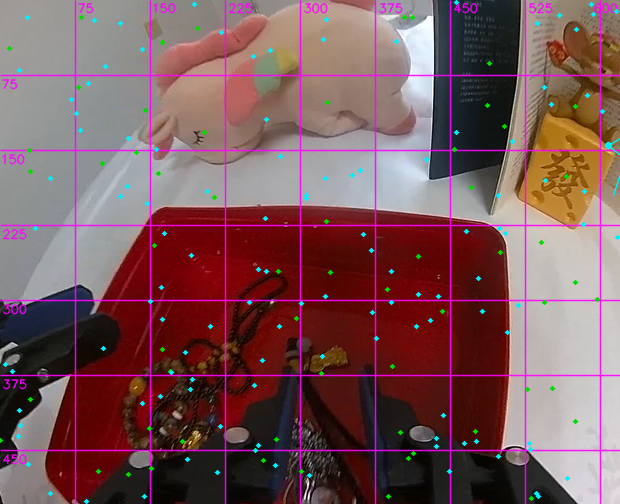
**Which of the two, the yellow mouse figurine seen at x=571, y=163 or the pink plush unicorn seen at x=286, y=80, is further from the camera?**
The pink plush unicorn sits farther back.

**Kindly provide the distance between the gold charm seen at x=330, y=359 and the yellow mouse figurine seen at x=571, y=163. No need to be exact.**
My estimate is 9 inches.

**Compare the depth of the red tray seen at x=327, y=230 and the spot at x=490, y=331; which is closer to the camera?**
The nearer one is the spot at x=490, y=331.

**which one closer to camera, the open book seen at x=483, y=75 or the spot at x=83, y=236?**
The open book seen at x=483, y=75 is closest.

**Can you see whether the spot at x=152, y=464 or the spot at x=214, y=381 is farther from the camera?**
I think the spot at x=214, y=381.

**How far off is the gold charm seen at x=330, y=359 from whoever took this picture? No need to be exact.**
Somewhere near 8 inches.

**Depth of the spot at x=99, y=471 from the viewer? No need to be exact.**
That's 6 inches.

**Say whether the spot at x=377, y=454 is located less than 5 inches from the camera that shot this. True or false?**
True

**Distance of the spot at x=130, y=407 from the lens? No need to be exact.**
Approximately 8 inches.

